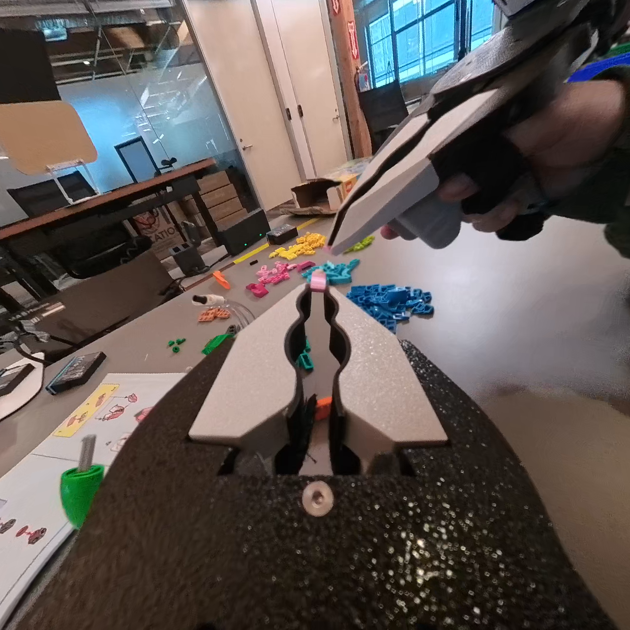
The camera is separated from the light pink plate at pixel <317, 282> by 14.0 centimetres.
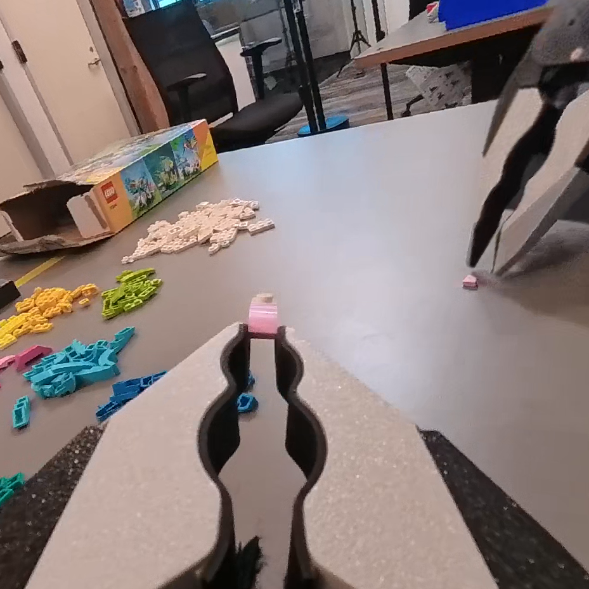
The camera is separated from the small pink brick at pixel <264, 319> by 14.2 centimetres.
